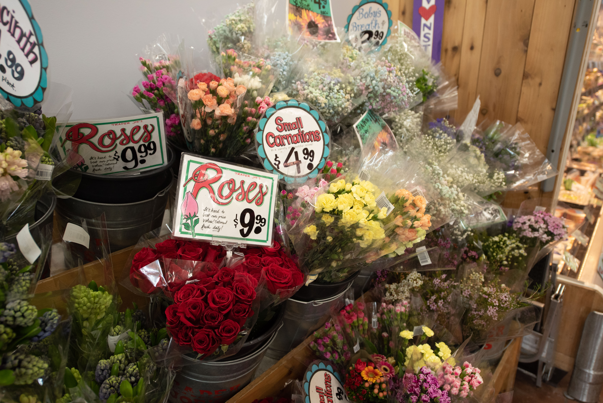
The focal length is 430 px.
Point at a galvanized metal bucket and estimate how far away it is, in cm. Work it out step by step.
Location: (117, 217)
Endpoints: (58, 215), (162, 217)
Apparent size = sqrt((162 - 58)^2 + (217 - 215)^2) = 104 px
Physical size: about 19.3 cm
Depth = focal length * physical size / apparent size = 430 * 19.3 / 104 = 79.8 cm
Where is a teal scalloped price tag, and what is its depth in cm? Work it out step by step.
Location: (292, 141)
Endpoints: (282, 101), (303, 182)
Apparent size = sqrt((303 - 282)^2 + (182 - 101)^2) = 84 px
Physical size: about 16.7 cm
Depth = focal length * physical size / apparent size = 430 * 16.7 / 84 = 85.5 cm
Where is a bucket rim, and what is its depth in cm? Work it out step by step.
Location: (147, 201)
Endpoints: (65, 198), (169, 190)
Apparent size = sqrt((169 - 65)^2 + (198 - 190)^2) = 104 px
Physical size: about 20.1 cm
Depth = focal length * physical size / apparent size = 430 * 20.1 / 104 = 83.1 cm
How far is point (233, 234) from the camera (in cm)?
74.8
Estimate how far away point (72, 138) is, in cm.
75.4
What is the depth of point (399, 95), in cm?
107.7
